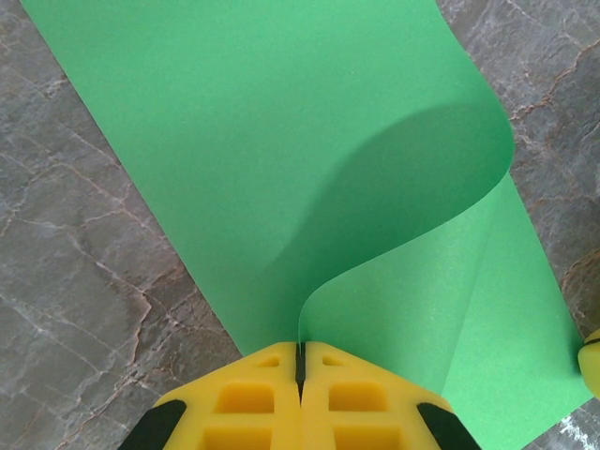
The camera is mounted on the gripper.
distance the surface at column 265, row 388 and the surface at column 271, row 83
It comes to 0.072 meters.
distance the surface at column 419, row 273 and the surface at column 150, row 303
It comes to 0.072 meters.
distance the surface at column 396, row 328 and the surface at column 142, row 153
It comes to 0.080 meters.
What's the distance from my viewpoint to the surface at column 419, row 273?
Somewhere near 0.100 meters.
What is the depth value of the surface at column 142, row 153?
0.091 meters or so.
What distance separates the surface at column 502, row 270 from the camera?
Around 0.113 meters.
